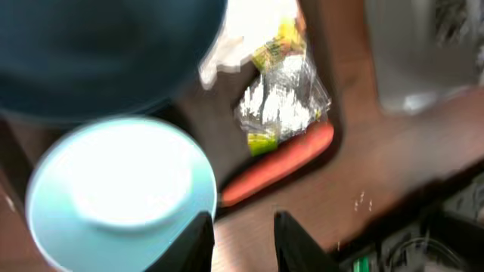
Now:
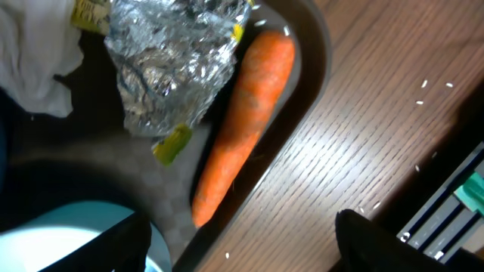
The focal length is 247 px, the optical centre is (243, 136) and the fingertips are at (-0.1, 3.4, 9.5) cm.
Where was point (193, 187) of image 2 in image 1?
[238, 172]
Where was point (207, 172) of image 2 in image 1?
[255, 169]
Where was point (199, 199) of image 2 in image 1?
[238, 182]
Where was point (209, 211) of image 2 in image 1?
[240, 192]
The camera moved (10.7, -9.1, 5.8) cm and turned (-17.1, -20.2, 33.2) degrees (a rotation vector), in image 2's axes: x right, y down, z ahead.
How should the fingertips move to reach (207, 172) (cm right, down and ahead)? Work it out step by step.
Match in image 1: (255, 169)
Lens distortion: small
Without the rotation = (255, 169) rotated by (17.1, 20.2, -33.2) degrees = (340, 58)
Disparity in x = 340 - 207 = 133 px
Pixels from centre = 340 - 243 = 97 px
Depth = (focal length * move right - pixels from centre * move ahead) / disparity = (247 * 10.7 - 97 * 5.8) / 133 = (2642.9 - 562.6) / 133 = 2080.3 / 133 = 15.6 cm
Right of the camera = (x - centre x) * depth / focal length = (207 - 243) * 15.6 / 247 = -2.3 cm
Down from the camera = (y - centre y) * depth / focal length = (172 - 136) * 15.6 / 247 = 2.3 cm
From the fingertips = (right, down, depth) - fingertips = (-2.3, 2.3, 15.6) - (-0.1, 3.4, 9.5) = (-2.2, -1.1, 6.1) cm
Is that point where the fingertips would close? no
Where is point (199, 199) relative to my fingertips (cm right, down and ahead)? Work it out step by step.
Match in image 1: (238, 182)
Lens distortion: small
Without the rotation = (238, 182) rotated by (17.1, 20.2, -33.2) degrees = (330, 80)
Disparity in x = 330 - 199 = 131 px
Pixels from centre = 330 - 243 = 87 px
Depth = (focal length * move right - pixels from centre * move ahead) / disparity = (247 * 10.7 - 87 * 5.8) / 131 = (2642.9 - 504.6) / 131 = 2138.3 / 131 = 16.3 cm
Right of the camera = (x - centre x) * depth / focal length = (199 - 243) * 16.3 / 247 = -2.9 cm
Down from the camera = (y - centre y) * depth / focal length = (199 - 136) * 16.3 / 247 = 4.2 cm
From the fingertips = (right, down, depth) - fingertips = (-2.9, 4.2, 16.3) - (-0.1, 3.4, 9.5) = (-2.8, 0.8, 6.8) cm
Is that point where the fingertips would close? no
